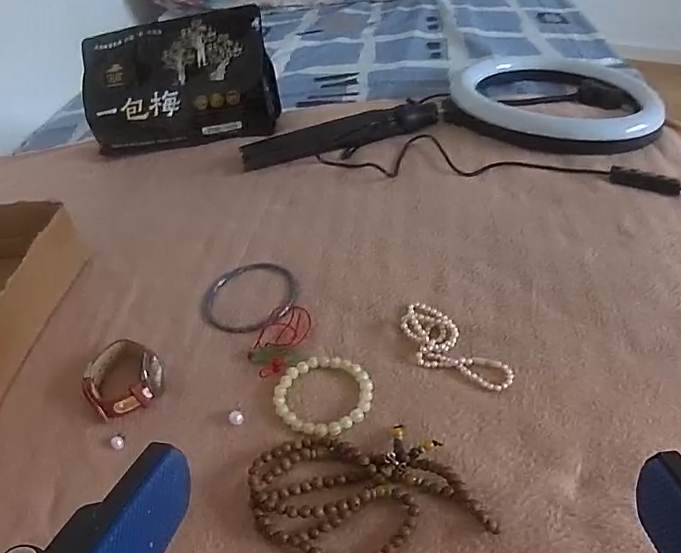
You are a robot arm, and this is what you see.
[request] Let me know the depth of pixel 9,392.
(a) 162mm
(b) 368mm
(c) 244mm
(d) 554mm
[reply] b
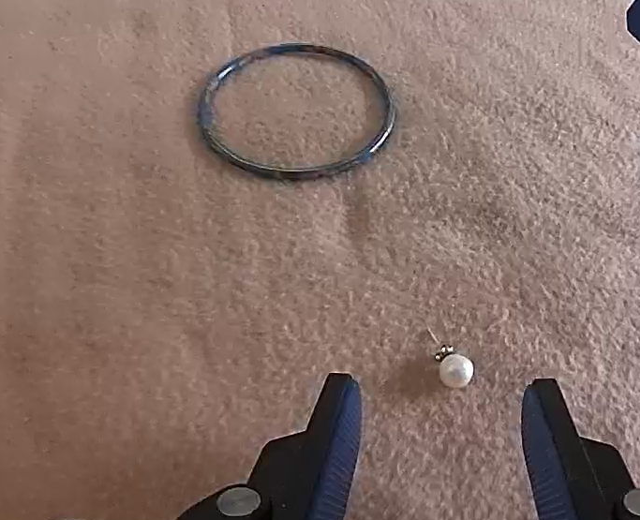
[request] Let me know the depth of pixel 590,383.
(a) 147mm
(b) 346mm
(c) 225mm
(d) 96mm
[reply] a
